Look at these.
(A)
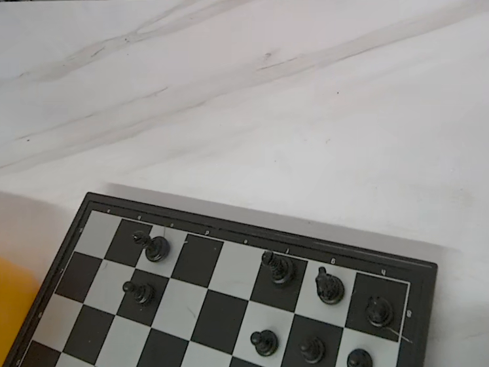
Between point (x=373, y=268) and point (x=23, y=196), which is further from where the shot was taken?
point (x=23, y=196)
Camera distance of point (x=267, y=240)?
roughly 0.334 m
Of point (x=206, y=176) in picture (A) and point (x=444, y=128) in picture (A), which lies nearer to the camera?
point (x=444, y=128) in picture (A)
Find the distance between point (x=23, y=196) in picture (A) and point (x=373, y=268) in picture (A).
roughly 0.385 m
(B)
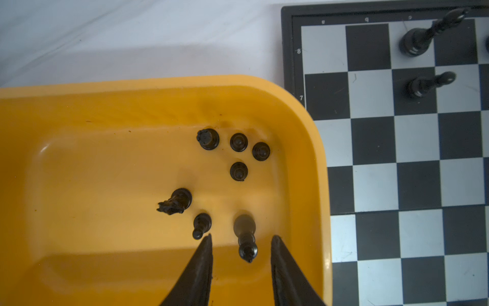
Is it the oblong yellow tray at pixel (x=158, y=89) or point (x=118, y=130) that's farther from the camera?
point (x=118, y=130)
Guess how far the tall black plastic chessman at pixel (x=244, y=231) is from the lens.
roughly 0.140 m
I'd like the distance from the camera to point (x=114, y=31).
roughly 0.158 m
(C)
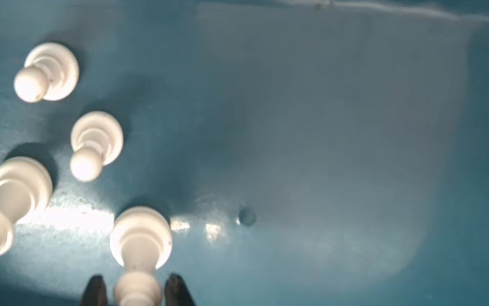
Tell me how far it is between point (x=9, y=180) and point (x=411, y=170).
roughly 0.123 m
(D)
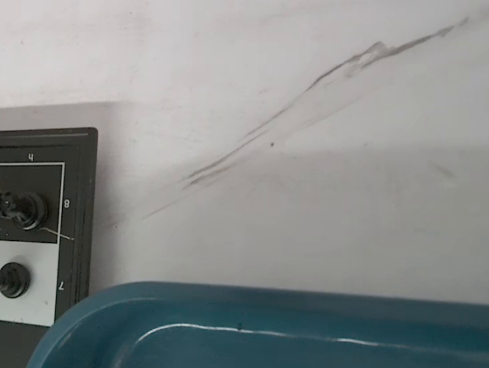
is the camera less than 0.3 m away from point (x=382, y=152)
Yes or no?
yes
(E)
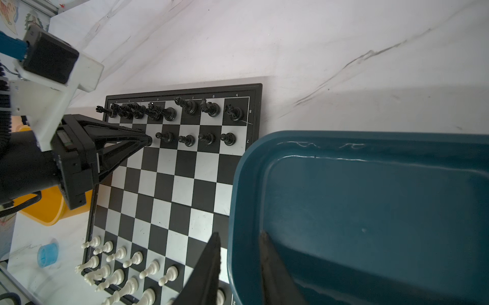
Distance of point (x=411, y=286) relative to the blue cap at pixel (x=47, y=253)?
roughly 0.630 m
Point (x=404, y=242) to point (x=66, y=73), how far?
roughly 0.336 m
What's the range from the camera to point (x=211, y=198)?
roughly 0.225 m
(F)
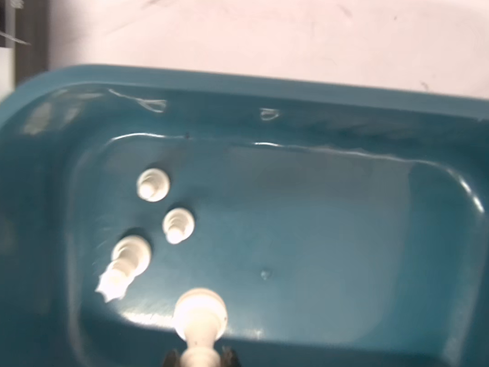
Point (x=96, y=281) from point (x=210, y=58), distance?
roughly 0.127 m
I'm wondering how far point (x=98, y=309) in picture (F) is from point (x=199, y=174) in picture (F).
roughly 0.091 m
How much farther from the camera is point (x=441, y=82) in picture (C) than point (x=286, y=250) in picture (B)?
0.040 m
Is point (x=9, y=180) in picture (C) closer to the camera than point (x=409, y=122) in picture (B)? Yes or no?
yes
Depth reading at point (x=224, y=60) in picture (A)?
roughly 0.468 m
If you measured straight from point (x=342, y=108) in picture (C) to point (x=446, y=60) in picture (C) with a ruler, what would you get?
roughly 0.030 m
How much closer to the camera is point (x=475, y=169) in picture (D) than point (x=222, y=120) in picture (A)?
0.222 m
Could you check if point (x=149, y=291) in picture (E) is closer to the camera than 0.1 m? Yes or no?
no
